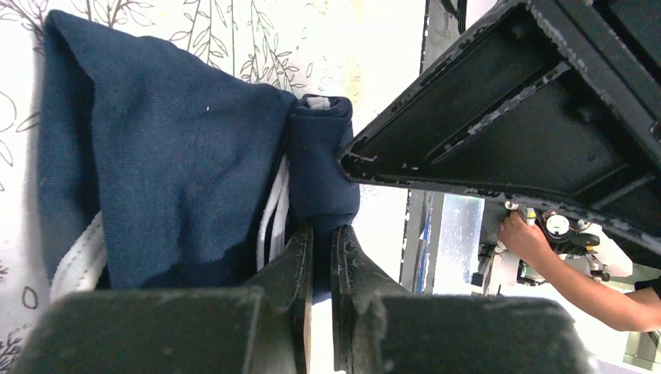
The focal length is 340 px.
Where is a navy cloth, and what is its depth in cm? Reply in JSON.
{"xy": [166, 136], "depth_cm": 8.7}
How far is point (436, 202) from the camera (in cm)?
36.8
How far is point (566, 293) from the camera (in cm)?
81.6
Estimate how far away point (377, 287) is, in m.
0.079
